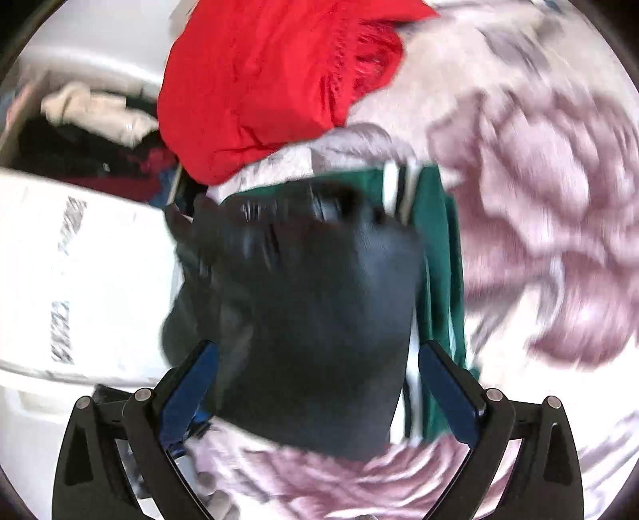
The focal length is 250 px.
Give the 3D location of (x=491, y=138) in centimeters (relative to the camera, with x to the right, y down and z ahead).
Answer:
(21.8, -16.5, 21.4)

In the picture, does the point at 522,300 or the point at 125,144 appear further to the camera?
the point at 125,144

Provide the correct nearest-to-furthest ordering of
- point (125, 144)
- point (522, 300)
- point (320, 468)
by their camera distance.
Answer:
point (522, 300)
point (320, 468)
point (125, 144)

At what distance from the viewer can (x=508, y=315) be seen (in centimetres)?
19.2

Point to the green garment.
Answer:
(439, 280)

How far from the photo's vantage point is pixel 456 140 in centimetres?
24.7

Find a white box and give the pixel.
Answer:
(92,280)

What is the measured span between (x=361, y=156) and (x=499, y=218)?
223 mm

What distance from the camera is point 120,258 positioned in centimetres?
91.3

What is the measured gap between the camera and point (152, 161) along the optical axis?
3.663ft

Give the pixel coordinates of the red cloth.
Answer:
(256,80)

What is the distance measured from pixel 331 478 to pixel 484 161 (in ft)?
1.60

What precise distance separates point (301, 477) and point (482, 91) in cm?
66.6

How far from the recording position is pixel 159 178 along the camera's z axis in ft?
3.86

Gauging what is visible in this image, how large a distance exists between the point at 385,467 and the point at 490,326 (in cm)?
22.4

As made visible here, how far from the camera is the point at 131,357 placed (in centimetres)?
88.8

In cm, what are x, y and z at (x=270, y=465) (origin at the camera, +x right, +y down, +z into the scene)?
(-8.9, 37.8, 35.7)

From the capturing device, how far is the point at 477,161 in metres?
0.23

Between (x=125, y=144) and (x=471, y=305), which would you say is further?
(x=125, y=144)

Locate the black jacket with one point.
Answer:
(316, 312)

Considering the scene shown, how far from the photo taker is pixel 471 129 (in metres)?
0.23
